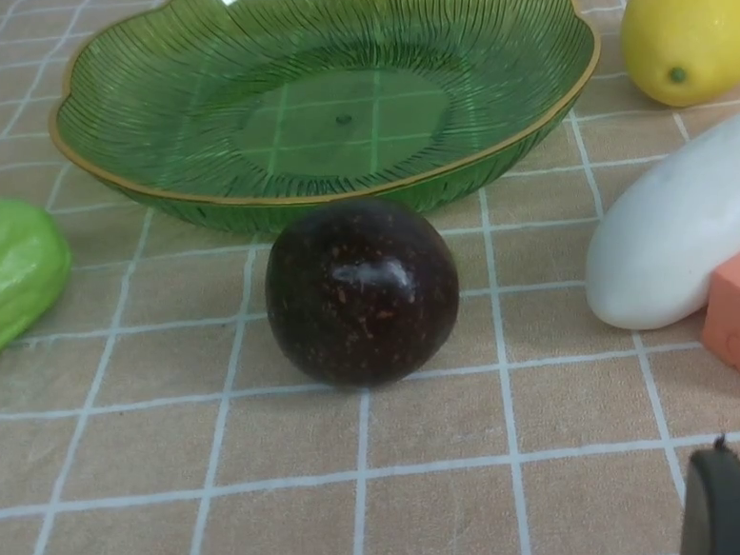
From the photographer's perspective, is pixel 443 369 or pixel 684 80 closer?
pixel 443 369

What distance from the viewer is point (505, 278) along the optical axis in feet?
1.085

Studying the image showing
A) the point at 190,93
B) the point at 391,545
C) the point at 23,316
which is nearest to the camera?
the point at 391,545

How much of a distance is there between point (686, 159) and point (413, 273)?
0.101 m

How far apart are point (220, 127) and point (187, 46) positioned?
0.054 m

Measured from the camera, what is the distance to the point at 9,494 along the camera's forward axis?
0.292 metres

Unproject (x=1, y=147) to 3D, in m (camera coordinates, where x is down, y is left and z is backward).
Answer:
(-0.065, 0.184, -0.466)

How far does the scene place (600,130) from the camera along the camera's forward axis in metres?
0.399

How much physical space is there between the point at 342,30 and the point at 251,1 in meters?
0.049

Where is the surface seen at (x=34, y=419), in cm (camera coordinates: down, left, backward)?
(4.9, 11.5, -31.6)

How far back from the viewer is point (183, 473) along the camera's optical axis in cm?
28.6

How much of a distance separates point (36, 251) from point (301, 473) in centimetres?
13.6

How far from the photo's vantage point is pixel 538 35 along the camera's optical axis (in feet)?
1.392

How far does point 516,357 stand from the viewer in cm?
29.9

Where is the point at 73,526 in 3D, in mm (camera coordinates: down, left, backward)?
(77, 90, -277)

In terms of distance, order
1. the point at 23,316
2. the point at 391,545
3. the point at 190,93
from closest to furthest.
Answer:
the point at 391,545 → the point at 23,316 → the point at 190,93

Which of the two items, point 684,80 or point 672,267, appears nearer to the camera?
point 672,267

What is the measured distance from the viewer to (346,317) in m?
0.260

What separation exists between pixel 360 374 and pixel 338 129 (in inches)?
7.49

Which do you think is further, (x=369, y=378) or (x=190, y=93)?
(x=190, y=93)

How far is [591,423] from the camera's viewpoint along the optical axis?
271mm

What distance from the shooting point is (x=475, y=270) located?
1.104ft

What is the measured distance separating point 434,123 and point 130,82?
0.155 meters
